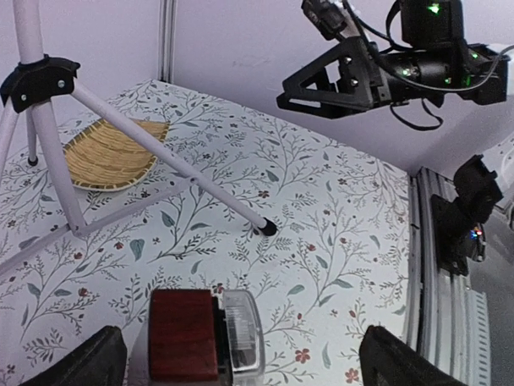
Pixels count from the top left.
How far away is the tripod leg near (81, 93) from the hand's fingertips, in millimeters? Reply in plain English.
Straight-line range from the fingertips to the tripod leg near (81, 93): 205 millimeters.
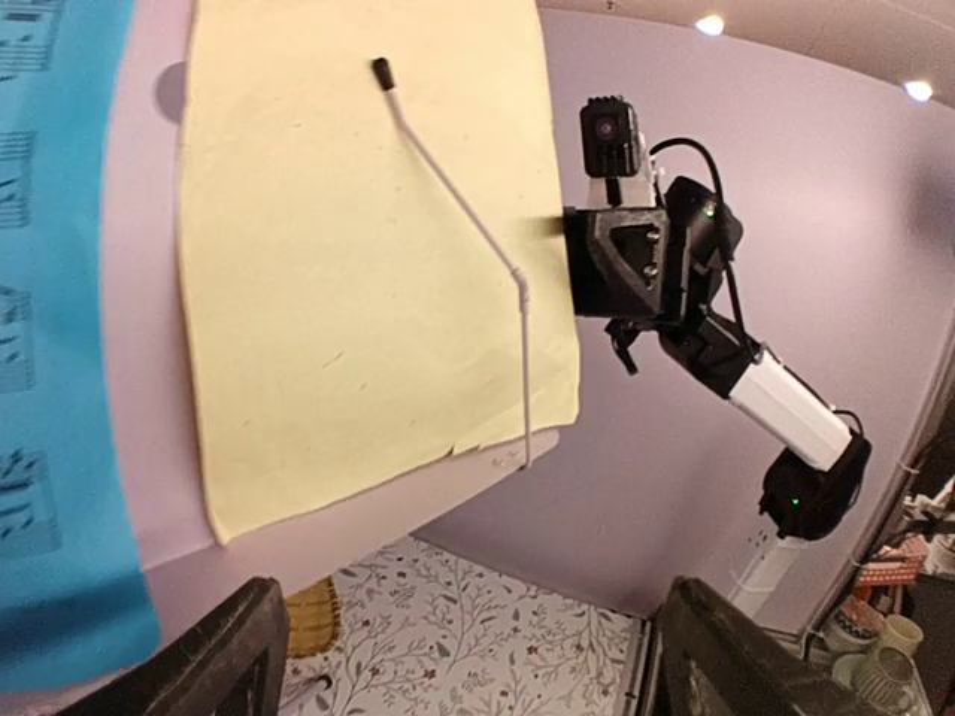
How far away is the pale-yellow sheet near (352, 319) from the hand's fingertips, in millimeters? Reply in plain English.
Straight-line range from the fingertips to the pale-yellow sheet near (352, 319): 114 millimeters.
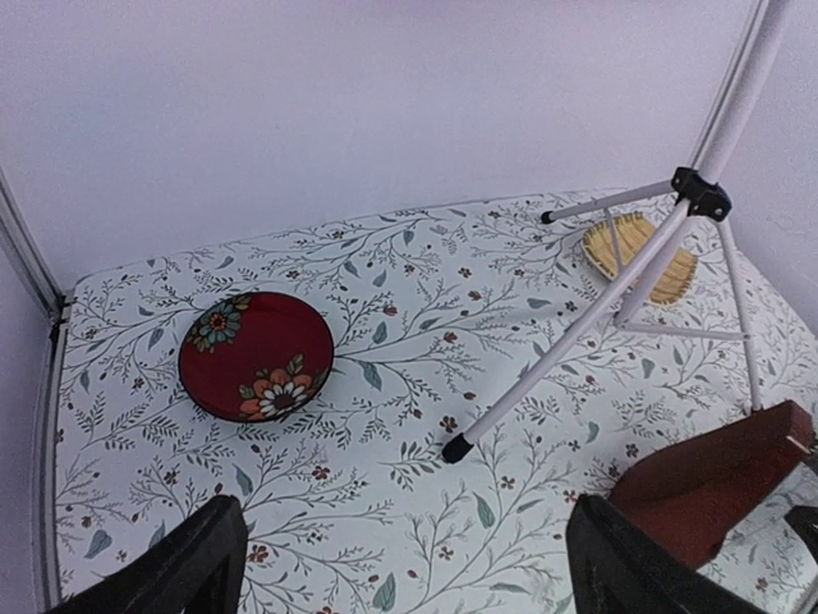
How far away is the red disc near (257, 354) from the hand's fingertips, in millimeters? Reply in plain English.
Straight-line range from the fingertips to the red disc near (257, 354): 362 millimeters.
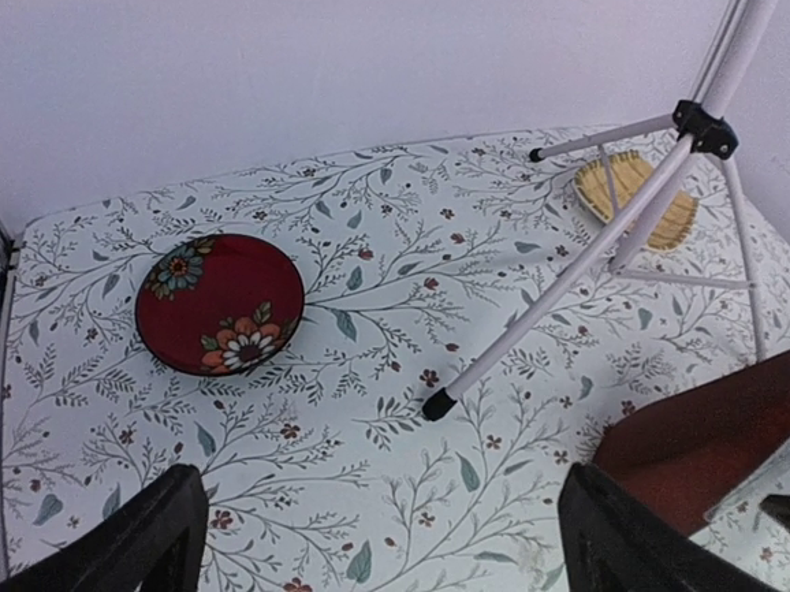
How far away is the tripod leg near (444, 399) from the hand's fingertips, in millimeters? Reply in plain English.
Straight-line range from the fingertips to the tripod leg near (444, 399): 275 millimeters.
